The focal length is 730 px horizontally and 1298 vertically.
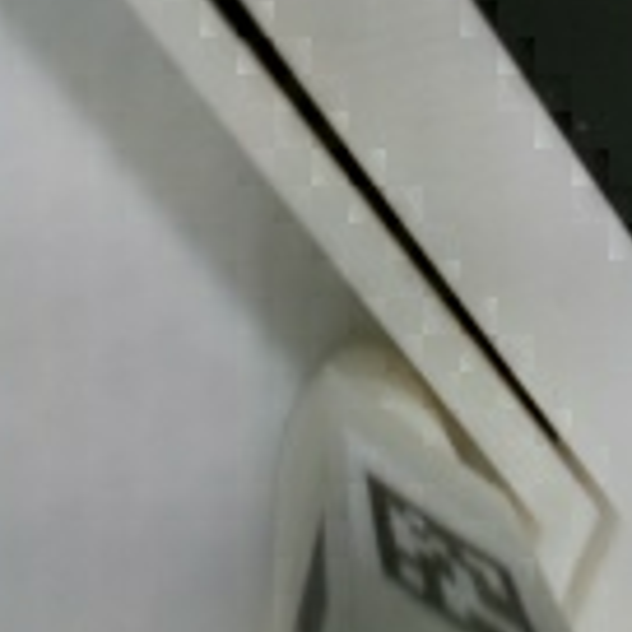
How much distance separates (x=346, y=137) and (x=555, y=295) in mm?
35

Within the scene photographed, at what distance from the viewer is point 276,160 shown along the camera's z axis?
10.6 cm

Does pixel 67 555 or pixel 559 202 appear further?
pixel 67 555

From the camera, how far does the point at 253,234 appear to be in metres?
0.132

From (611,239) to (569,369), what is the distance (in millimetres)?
13

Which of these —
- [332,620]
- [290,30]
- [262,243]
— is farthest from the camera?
[262,243]

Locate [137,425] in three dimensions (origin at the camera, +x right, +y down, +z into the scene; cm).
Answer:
(-3.2, 1.1, 13.4)

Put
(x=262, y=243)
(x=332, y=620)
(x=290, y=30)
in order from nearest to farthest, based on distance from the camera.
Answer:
(x=332, y=620) → (x=290, y=30) → (x=262, y=243)

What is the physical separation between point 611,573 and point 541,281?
0.030m

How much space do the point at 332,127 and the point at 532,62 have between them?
0.148 ft

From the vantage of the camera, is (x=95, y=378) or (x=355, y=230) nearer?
(x=355, y=230)

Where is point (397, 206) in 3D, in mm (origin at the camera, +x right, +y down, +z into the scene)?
(12, -9, 107)

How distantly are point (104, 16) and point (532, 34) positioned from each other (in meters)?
0.074

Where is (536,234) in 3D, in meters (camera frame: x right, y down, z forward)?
(0.033, -0.007, 0.108)

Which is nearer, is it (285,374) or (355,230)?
(355,230)

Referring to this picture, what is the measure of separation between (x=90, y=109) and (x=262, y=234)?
0.100 ft

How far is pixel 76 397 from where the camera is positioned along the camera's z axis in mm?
134

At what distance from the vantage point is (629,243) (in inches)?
4.28

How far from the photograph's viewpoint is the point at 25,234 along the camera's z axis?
0.429 ft

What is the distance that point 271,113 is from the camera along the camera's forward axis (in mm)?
105

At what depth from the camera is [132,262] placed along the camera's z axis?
13.2 cm

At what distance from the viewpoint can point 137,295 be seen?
0.434ft

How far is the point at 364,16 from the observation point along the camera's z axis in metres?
0.105
